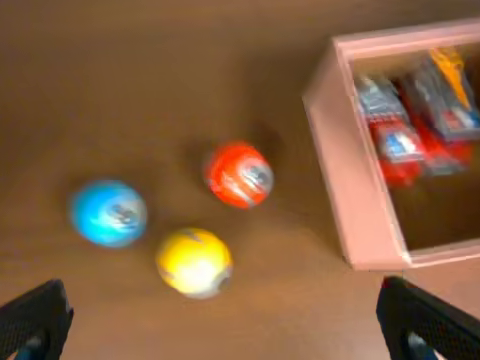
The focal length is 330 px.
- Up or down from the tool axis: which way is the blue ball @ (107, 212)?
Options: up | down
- down
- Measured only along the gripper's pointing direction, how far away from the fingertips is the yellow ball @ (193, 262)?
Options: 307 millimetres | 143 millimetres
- 143 millimetres
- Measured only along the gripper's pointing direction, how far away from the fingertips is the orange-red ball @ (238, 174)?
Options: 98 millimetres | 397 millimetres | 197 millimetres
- 197 millimetres
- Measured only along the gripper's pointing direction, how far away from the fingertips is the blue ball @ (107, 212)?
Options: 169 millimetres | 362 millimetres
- 169 millimetres
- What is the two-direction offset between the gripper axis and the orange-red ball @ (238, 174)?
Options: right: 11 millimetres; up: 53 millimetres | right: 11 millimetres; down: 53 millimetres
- right: 11 millimetres; down: 53 millimetres
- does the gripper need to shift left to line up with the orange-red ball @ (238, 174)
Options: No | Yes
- No
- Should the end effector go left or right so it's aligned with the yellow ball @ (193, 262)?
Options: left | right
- left
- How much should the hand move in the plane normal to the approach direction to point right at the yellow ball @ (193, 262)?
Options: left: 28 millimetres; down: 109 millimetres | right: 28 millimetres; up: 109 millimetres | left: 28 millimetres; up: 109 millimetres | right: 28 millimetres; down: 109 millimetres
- left: 28 millimetres; down: 109 millimetres
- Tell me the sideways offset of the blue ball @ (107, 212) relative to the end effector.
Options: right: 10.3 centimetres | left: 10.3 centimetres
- left: 10.3 centimetres
